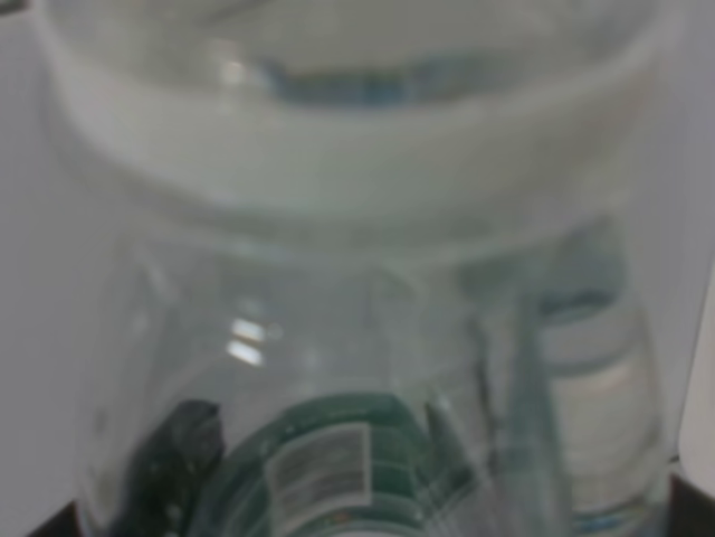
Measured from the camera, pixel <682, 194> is 334 mm away.
